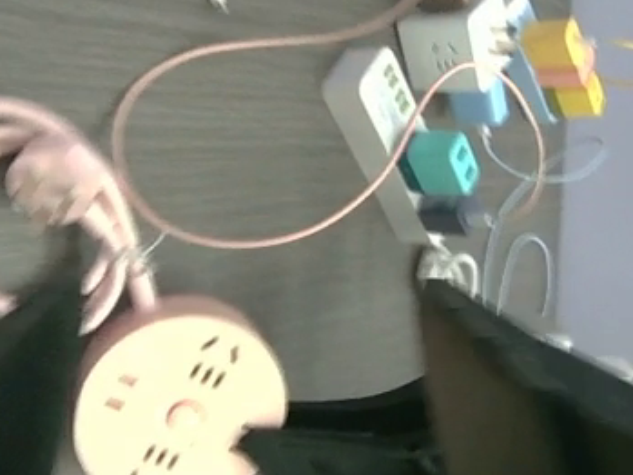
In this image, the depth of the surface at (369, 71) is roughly 458mm.
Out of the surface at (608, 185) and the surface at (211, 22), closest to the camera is the surface at (211, 22).
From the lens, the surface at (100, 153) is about 341mm away.
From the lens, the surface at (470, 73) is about 519mm away.
